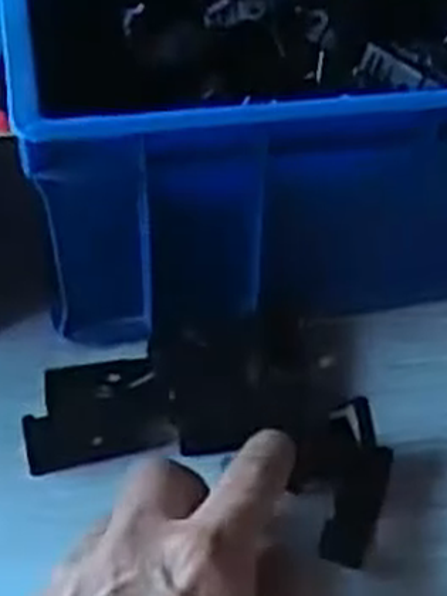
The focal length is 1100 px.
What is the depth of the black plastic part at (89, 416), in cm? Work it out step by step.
Edges: (21, 427), (167, 395)
Real size ≈ 6.4 cm
Size in pixels = √((167 - 21)² + (427 - 395)²) = 149 px
Distance from the camera = focal length · real size / size in pixels = 1100 · 6.4 / 149 = 47.2 cm
